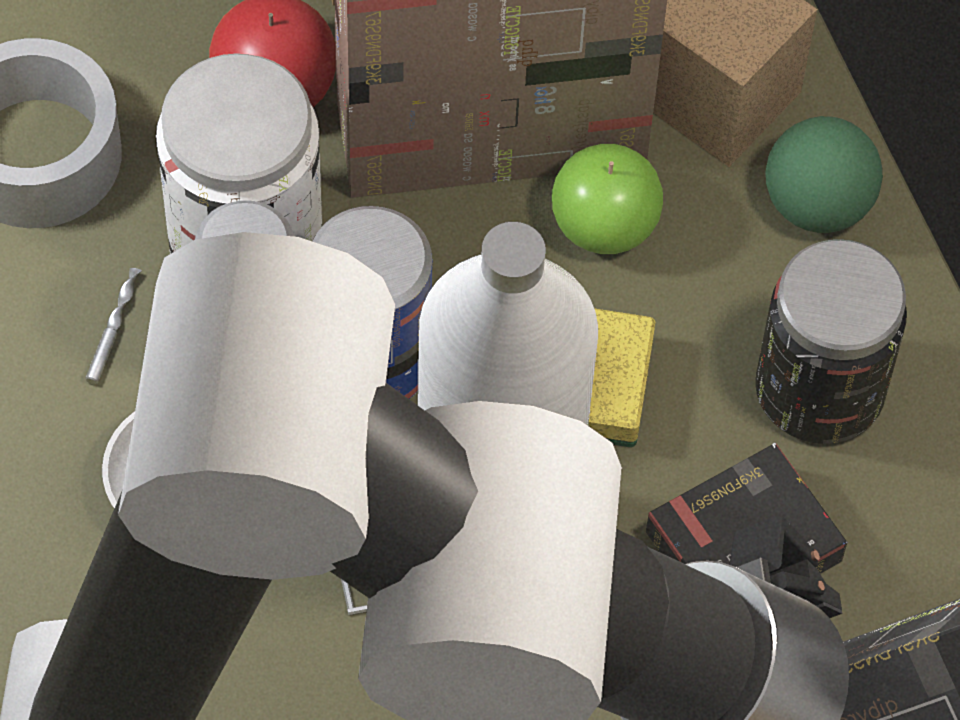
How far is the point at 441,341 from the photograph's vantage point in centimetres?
165.8

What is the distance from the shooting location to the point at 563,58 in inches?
74.09

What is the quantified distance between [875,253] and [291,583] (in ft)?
1.195

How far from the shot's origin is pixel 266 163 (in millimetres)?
1828

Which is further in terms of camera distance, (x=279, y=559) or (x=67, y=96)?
(x=67, y=96)

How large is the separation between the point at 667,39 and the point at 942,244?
78.9cm

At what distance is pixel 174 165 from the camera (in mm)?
1845

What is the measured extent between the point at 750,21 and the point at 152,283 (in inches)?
14.63

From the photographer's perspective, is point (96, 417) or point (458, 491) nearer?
point (458, 491)

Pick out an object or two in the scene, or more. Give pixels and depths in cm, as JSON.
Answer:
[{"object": "jar", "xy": [238, 145], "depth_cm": 183.3}]

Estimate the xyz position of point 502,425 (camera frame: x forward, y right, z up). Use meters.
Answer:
(1.324, 0.009, -0.025)

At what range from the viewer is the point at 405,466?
1299 millimetres

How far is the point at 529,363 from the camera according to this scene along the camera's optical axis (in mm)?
1645

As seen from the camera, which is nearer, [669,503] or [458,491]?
[458,491]

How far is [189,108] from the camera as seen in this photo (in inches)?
72.58

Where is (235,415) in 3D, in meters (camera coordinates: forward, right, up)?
(1.263, -0.090, -0.021)

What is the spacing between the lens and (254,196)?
1.839 meters

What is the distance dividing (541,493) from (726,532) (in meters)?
0.556
